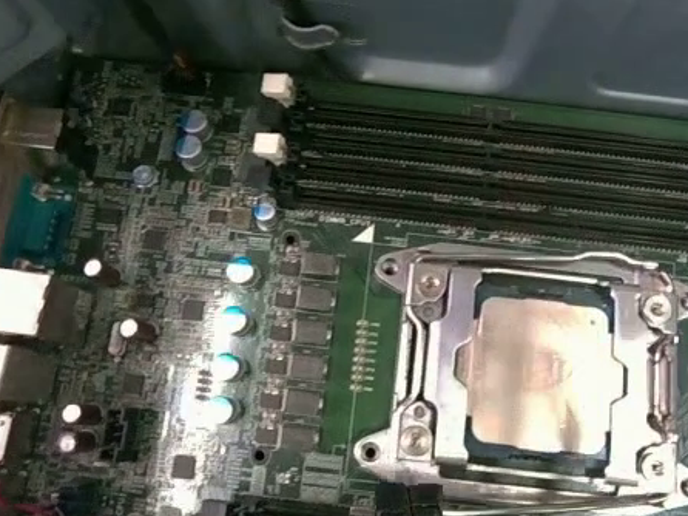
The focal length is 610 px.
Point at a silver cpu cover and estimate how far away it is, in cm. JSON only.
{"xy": [537, 376], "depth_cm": 17.7}
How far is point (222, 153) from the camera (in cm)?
19.9
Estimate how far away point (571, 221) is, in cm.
19.4
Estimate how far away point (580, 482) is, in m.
0.174
